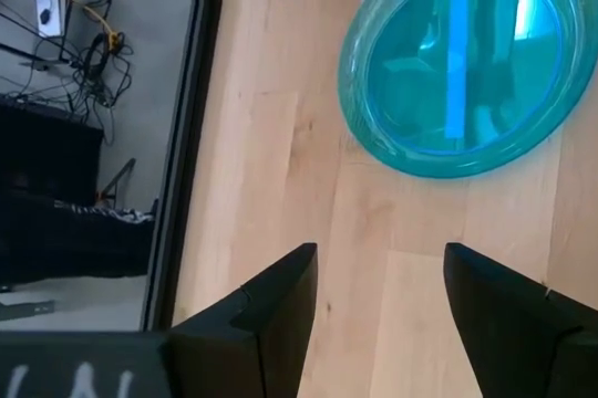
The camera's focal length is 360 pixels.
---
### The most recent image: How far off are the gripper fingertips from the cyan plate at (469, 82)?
About 16.2 centimetres.

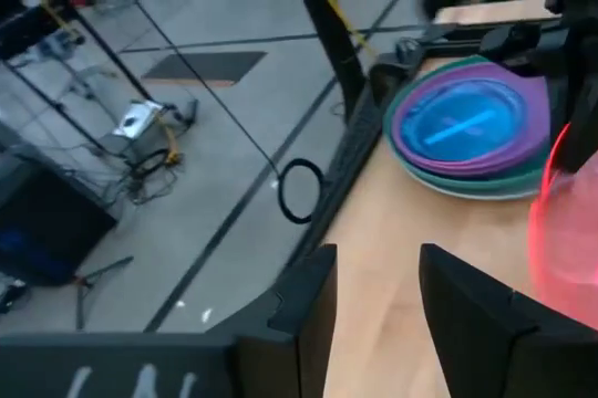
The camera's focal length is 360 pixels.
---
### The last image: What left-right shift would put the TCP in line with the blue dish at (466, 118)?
It comes to 13.7 centimetres to the right.

